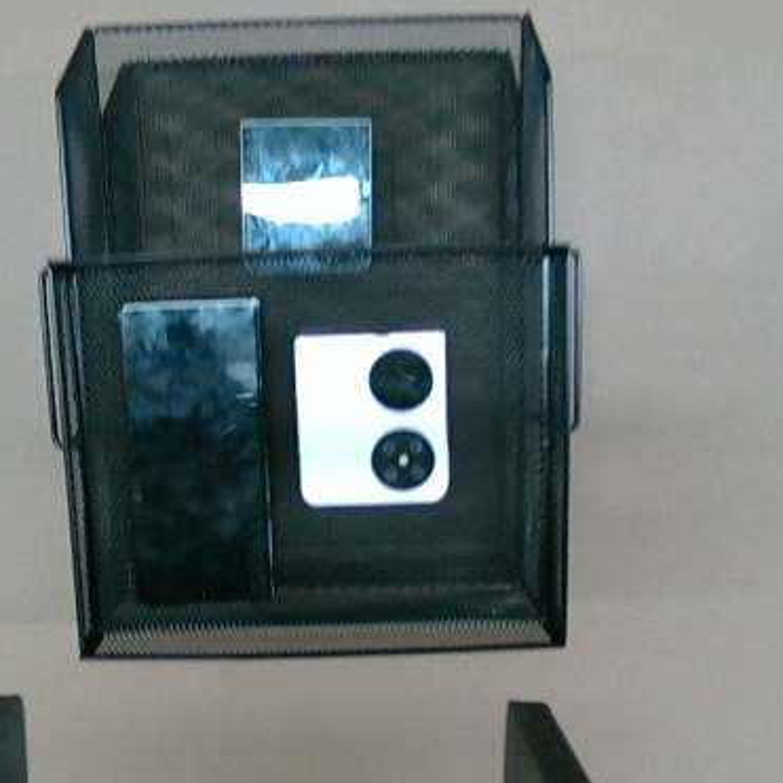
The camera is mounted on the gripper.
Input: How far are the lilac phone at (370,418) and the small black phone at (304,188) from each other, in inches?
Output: 5.7 in
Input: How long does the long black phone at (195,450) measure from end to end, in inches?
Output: 6.3 in
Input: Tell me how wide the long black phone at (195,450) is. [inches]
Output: 2.7 in
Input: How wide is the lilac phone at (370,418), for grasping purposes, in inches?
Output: 3.0 in
